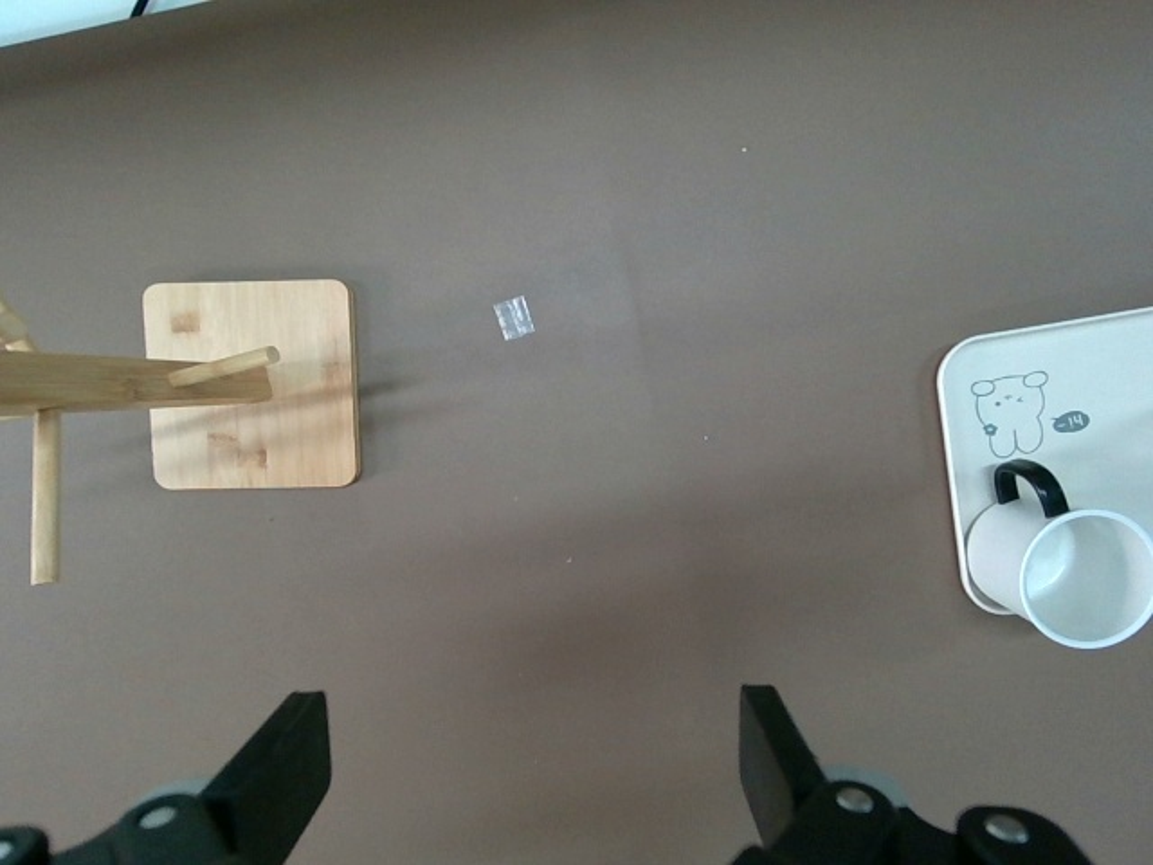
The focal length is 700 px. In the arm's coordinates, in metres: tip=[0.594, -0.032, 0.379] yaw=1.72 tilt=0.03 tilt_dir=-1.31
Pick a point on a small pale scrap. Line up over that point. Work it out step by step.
Small pale scrap: pixel (516, 316)
Going straight down, the gripper lands at: (583, 475)
Error right in the picture ≈ -0.050 m
Error up in the picture ≈ 0.124 m
Picture right, in the arm's axes = (cos(yaw), sin(yaw)) = (cos(1.72), sin(1.72)) = (-0.149, 0.989)
Picture up, in the arm's axes = (-sin(yaw), cos(yaw)) = (-0.989, -0.149)
Move = error right × picture right + error up × picture up = -0.050 × (-0.149, 0.989) + 0.124 × (-0.989, -0.149) = (-0.115, -0.068) m
Goal = tip + move = (0.594, -0.032) + (-0.115, -0.068) = (0.479, -0.100) m
Distance to move = √((-0.115)² + (-0.068)²) = 0.134 m
Lined up before the move (within 0.02 m)? 0.134 ≥ 0.02, so no
